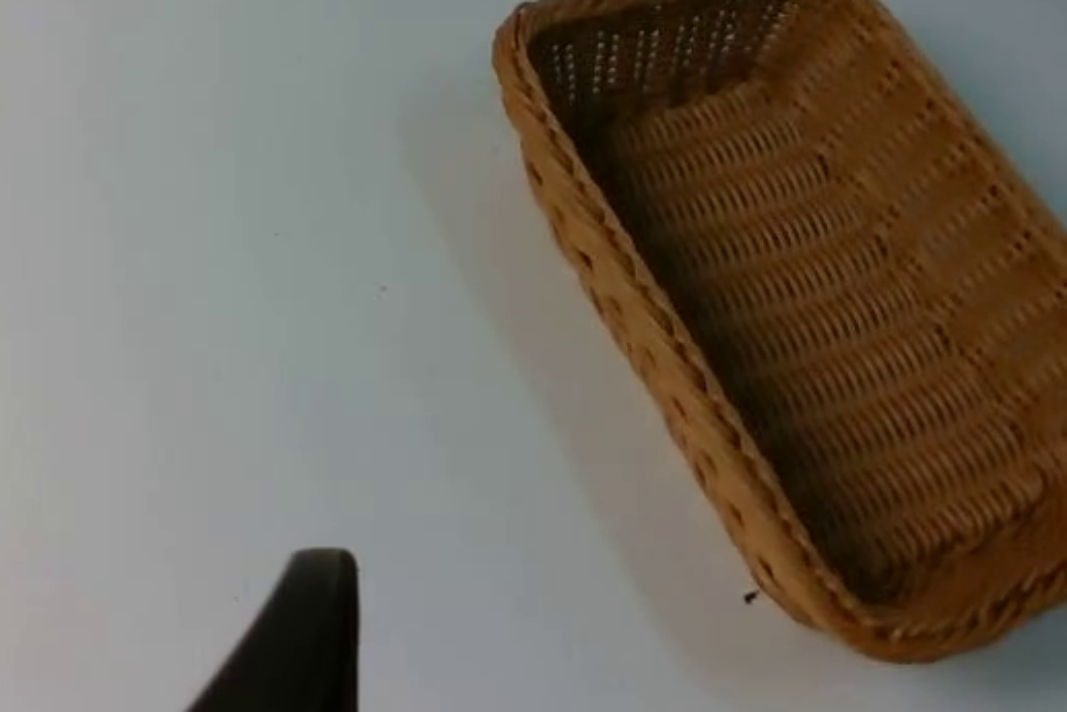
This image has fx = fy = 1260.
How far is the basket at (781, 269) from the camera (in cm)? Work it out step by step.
Physical size ~ 18.6 cm
Edge pixels: (646, 389), (1016, 171)
Apparent size = sqrt((1016 - 646)**2 + (389 - 171)**2) = 429 px
Depth = focal length * physical size / apparent size = 1260 * 18.6 / 429 = 54.6 cm
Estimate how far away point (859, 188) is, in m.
0.585
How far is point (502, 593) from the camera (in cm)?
45.9
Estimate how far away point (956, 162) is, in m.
0.548
